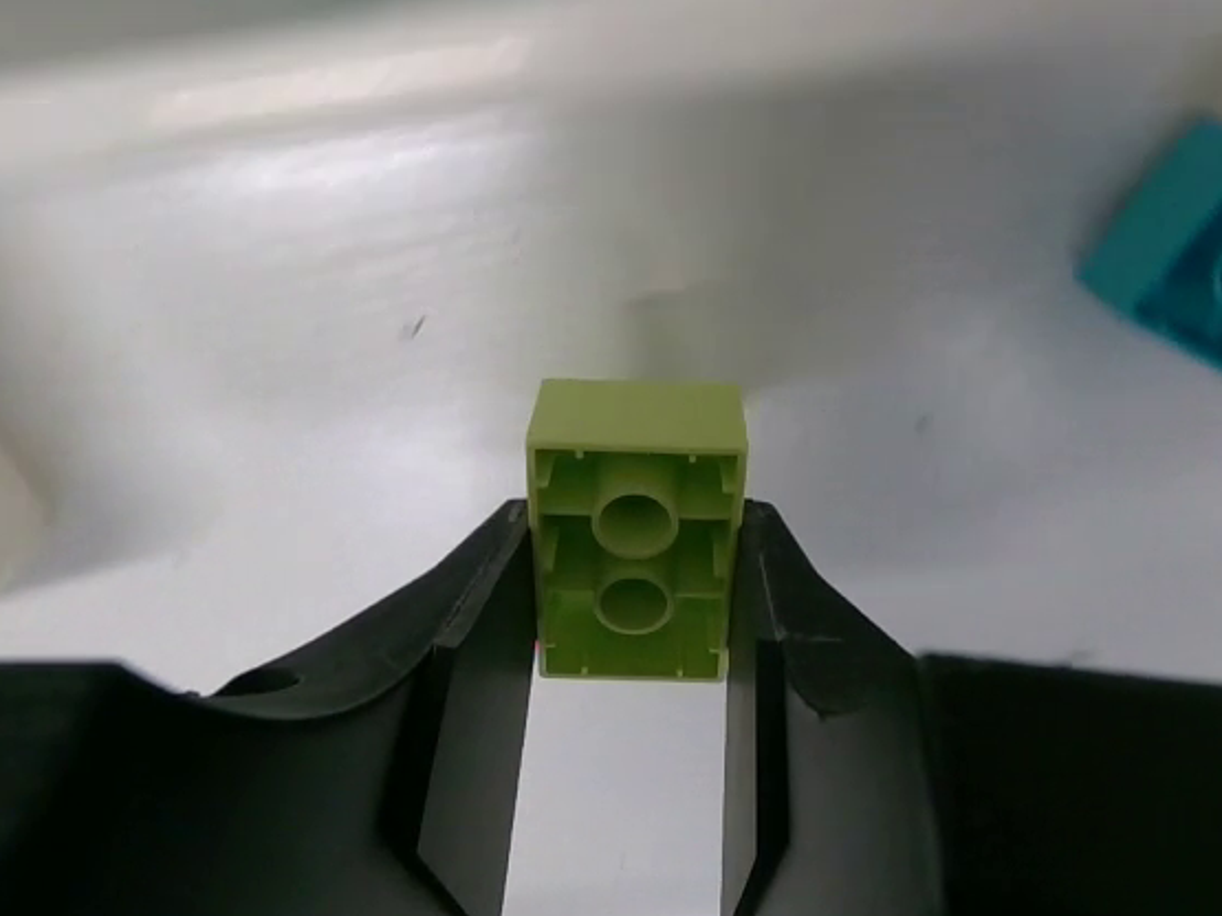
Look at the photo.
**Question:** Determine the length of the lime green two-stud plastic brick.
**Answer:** 5.0 cm

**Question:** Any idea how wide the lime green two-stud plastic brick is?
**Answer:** 3.1 cm

